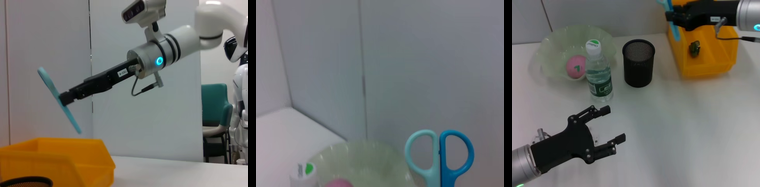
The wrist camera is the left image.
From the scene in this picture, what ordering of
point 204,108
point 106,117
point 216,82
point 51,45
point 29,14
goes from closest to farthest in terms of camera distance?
1. point 29,14
2. point 51,45
3. point 106,117
4. point 204,108
5. point 216,82

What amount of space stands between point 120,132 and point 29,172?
1.479ft

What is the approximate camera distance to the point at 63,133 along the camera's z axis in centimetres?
73.1

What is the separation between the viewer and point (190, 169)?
703 millimetres

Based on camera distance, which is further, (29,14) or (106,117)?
(106,117)

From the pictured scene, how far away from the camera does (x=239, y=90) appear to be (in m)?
1.93

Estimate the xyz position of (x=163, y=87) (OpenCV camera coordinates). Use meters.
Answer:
(0.147, -0.023, 0.828)

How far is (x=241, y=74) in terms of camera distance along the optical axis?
189.1cm

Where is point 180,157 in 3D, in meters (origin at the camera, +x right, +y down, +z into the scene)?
(0.201, 0.214, 0.815)

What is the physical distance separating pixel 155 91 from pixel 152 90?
0.01m

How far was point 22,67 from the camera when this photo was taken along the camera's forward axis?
57.3cm

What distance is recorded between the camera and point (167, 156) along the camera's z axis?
0.83 metres

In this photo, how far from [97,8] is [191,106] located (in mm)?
496

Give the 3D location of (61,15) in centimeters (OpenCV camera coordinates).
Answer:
(-18.4, -23.9, 72.6)

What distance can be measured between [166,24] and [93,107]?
402 millimetres

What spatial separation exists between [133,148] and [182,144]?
176mm

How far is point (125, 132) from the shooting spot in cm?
87.5

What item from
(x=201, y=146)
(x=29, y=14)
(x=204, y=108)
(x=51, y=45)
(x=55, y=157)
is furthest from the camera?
(x=204, y=108)

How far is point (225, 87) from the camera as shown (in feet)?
5.79

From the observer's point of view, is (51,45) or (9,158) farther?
(51,45)

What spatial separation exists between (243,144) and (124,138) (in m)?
1.30

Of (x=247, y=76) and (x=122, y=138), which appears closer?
(x=122, y=138)

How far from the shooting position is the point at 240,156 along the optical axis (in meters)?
2.19
